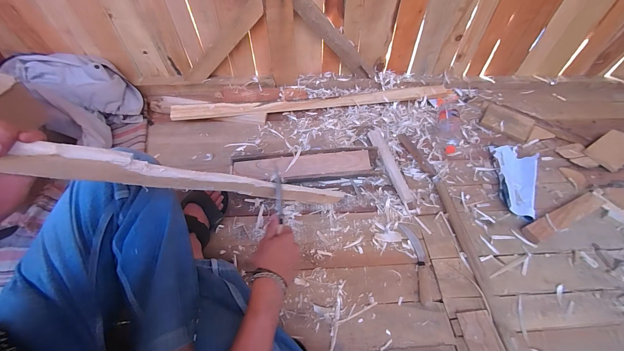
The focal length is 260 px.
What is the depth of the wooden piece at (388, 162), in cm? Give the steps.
Edges: (372, 130), (409, 203)
Actual span ≈ 24.4 cm
Span in the image = √((409 - 372)² + (203 - 130)²) = 82 px
Depth = focal length × actual span / span in the image = 260 × 24.4 / 82 = 77.4 cm
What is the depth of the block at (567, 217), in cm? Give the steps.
Edges: (524, 237), (600, 197)
Actual span ≈ 23.6 cm
Span in the image = √((600 - 524)² + (237 - 197)²) = 86 px
Depth = focal length × actual span / span in the image = 260 × 23.6 / 86 = 71.3 cm
